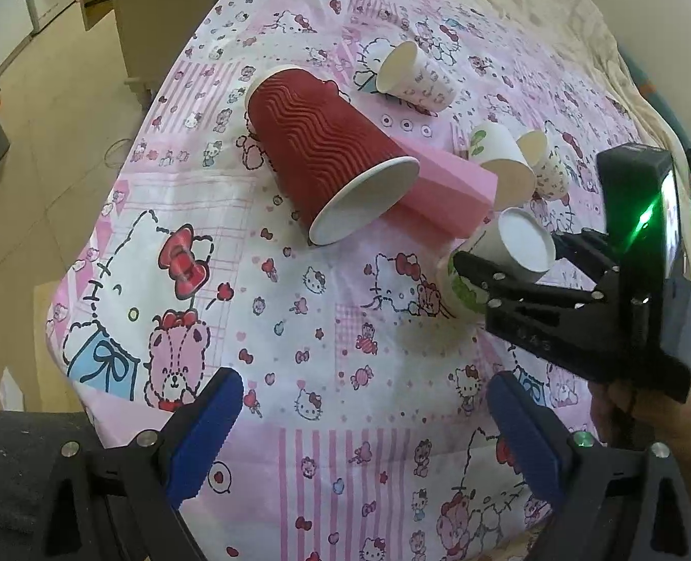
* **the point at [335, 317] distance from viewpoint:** 21.3 cm
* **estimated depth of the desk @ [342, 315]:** 21.6 cm
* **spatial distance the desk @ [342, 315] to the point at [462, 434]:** 12.7 cm
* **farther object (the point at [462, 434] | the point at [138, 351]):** The point at [462, 434]
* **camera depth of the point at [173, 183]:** 22.2 cm
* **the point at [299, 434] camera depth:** 16.6 cm
